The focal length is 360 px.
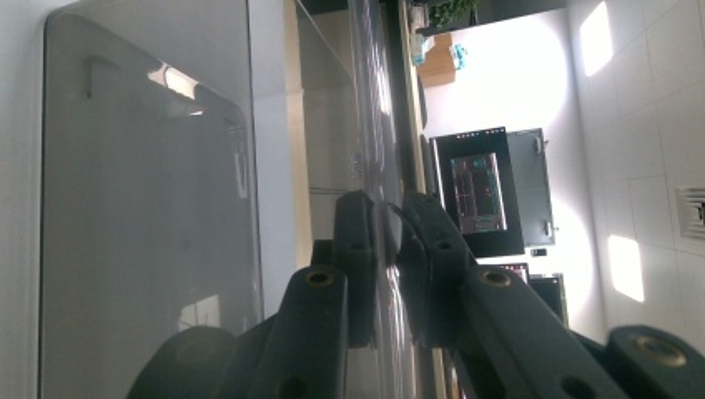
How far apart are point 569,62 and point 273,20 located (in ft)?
14.190

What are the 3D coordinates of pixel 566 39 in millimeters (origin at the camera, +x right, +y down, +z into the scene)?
(2261, -1687, 3780)

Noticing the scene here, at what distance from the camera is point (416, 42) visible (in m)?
1.579

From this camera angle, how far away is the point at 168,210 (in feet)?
0.691

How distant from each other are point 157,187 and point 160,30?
98mm

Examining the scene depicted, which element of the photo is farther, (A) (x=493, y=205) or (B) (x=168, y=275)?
(A) (x=493, y=205)

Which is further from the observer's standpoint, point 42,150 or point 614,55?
point 614,55

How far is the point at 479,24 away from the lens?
4.040 m

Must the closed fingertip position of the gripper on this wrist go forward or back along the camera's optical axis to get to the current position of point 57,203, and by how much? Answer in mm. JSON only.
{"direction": "forward", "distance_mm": 39}

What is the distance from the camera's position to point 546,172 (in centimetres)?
386.0

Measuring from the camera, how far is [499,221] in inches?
65.19

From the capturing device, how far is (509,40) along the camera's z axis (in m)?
3.897

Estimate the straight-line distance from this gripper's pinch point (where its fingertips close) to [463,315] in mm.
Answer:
44

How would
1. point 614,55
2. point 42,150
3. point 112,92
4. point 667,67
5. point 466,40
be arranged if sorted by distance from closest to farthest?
point 42,150, point 112,92, point 667,67, point 614,55, point 466,40

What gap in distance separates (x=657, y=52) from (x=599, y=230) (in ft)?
5.772

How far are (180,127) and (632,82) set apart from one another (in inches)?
151.74

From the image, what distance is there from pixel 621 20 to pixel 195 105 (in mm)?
4023

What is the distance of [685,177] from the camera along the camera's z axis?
262.6cm

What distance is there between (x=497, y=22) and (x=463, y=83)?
0.749m

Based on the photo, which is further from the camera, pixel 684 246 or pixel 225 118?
pixel 684 246

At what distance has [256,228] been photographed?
30.2cm

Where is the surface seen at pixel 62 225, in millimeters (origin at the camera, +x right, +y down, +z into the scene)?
(-123, 11, 152)

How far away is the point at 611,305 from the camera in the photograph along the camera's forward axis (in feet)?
12.056

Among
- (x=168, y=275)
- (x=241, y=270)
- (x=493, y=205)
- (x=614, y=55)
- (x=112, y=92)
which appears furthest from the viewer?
(x=614, y=55)

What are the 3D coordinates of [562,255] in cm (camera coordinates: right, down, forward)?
(226.5, 60.5, 385.6)

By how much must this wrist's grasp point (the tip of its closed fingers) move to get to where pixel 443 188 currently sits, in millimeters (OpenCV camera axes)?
(430, -55, 1627)

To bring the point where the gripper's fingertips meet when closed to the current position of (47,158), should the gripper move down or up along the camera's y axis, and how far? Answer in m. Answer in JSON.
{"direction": "up", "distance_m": 0.023}
